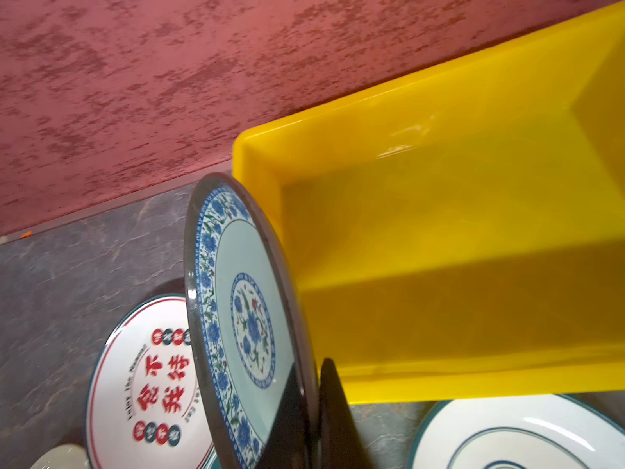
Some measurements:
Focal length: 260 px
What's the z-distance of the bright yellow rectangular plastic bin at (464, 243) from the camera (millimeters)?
269

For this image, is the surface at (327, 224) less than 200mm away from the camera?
no

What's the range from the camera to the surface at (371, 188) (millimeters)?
316

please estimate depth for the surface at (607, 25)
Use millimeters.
208

